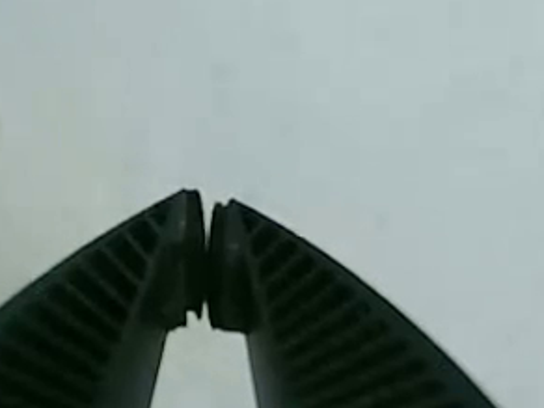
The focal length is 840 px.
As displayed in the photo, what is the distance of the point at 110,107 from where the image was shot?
269mm

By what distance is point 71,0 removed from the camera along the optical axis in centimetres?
28.1

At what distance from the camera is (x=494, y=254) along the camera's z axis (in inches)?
9.80

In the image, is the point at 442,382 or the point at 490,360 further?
the point at 490,360

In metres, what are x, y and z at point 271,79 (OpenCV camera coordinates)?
(0.000, -0.040, 0.268)

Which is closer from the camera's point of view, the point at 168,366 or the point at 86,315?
the point at 86,315

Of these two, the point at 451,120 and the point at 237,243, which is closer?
the point at 237,243

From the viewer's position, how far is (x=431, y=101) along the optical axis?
26.4 centimetres

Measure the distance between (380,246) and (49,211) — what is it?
0.10 meters

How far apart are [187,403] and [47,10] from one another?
0.451ft

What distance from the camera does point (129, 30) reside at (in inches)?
10.87

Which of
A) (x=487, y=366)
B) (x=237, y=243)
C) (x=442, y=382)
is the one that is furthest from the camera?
(x=487, y=366)

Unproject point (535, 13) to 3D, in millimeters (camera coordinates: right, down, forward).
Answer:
(86, -62, 271)

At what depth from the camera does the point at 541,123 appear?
0.852 ft

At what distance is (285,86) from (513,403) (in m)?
0.11

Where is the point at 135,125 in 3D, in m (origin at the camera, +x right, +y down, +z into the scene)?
(-0.044, -0.025, 0.266)

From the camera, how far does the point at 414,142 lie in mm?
260

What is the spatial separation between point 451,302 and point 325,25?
3.83 inches

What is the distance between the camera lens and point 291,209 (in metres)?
0.26

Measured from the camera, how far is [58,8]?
28.0cm

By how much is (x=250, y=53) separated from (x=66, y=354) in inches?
7.28

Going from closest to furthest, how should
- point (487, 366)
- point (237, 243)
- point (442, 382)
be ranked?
point (442, 382), point (237, 243), point (487, 366)

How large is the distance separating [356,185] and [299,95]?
0.04 metres
